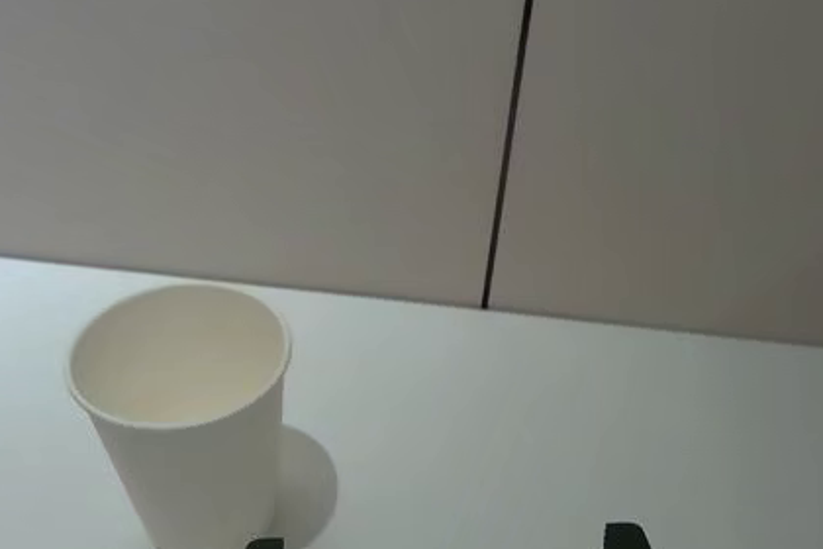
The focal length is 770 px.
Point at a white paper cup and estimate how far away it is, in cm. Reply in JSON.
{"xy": [177, 371], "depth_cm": 35.6}
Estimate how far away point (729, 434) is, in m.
0.45
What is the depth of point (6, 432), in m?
0.42
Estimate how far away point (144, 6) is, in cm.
40.5
